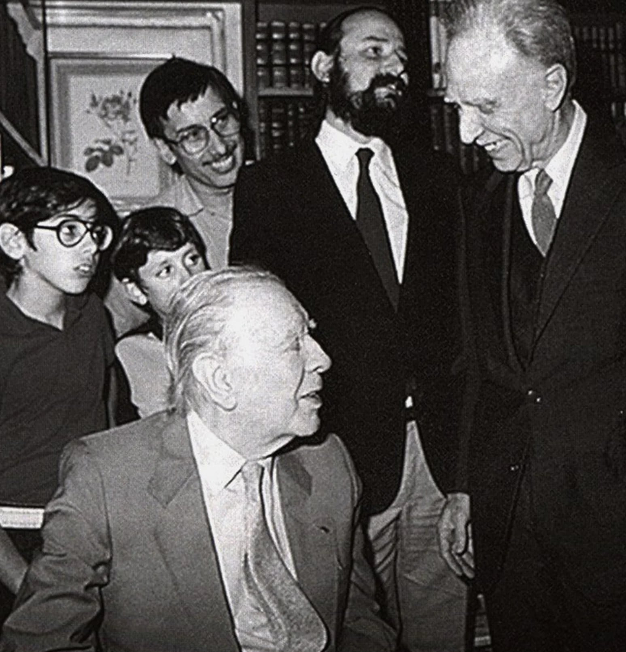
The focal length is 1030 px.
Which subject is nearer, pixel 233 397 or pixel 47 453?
pixel 233 397

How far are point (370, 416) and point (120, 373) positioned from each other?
66 cm

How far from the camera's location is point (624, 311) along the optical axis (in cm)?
174

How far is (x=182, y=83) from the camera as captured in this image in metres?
2.69

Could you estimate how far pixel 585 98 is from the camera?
10.3 ft

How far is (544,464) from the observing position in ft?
5.93

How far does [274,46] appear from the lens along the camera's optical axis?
352 cm

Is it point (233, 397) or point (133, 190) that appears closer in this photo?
point (233, 397)

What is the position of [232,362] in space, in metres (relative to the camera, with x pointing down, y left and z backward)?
(0.05, 0.12, -1.48)

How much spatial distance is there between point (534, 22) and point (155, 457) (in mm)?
965

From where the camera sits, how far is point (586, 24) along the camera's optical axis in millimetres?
3764

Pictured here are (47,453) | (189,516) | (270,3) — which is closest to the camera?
(189,516)

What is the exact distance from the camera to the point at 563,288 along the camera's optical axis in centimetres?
175

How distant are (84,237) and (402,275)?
0.71m

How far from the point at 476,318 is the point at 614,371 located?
28 cm

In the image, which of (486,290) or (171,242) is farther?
(171,242)

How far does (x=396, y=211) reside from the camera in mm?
2337

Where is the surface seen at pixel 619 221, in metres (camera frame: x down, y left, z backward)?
(-0.18, -0.52, -1.75)

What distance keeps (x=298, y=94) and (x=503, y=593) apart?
6.84ft

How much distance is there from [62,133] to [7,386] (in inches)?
72.8

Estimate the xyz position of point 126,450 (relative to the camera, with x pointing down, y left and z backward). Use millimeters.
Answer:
(170, 256, -1418)

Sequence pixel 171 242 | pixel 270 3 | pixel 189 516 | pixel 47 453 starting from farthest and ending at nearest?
pixel 270 3 → pixel 171 242 → pixel 47 453 → pixel 189 516

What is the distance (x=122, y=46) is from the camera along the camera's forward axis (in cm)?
374
